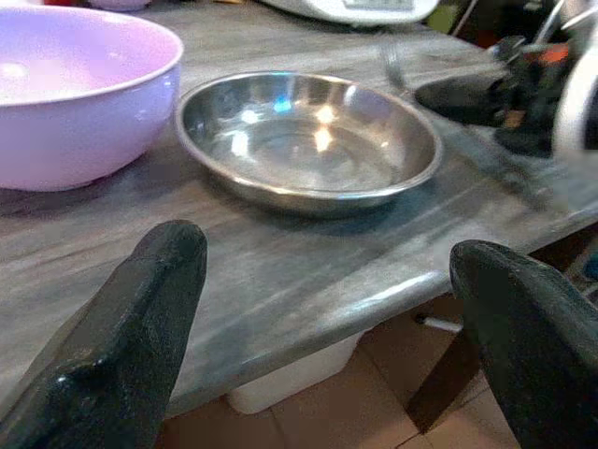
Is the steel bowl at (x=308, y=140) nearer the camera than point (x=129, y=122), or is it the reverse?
The nearer one is point (x=129, y=122).

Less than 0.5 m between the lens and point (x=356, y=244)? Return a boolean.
true

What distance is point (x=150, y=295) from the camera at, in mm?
66 mm.

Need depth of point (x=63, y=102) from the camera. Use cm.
The depth is 13.7 cm.

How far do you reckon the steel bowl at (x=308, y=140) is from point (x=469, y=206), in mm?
It comes to 110 mm.

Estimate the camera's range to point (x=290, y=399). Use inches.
Depth: 32.9 in.

